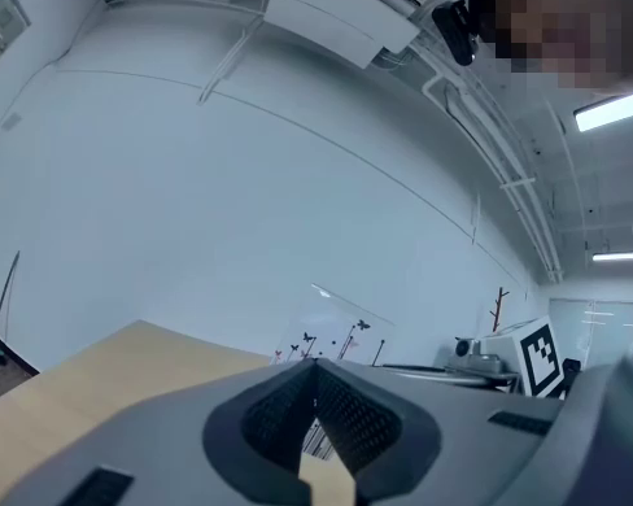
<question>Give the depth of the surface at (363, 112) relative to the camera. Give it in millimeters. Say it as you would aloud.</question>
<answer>one thousand two hundred eighty-seven millimetres</answer>
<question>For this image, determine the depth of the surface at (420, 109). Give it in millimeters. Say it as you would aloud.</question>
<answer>one thousand five hundred sixty-nine millimetres</answer>
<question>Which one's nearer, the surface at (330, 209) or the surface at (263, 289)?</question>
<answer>the surface at (263, 289)</answer>
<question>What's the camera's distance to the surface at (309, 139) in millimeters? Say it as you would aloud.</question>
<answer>one thousand one hundred seven millimetres</answer>
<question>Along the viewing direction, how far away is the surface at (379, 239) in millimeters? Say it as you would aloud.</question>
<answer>one thousand two hundred twenty-six millimetres</answer>
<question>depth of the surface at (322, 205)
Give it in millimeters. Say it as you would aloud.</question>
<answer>one thousand one hundred one millimetres</answer>
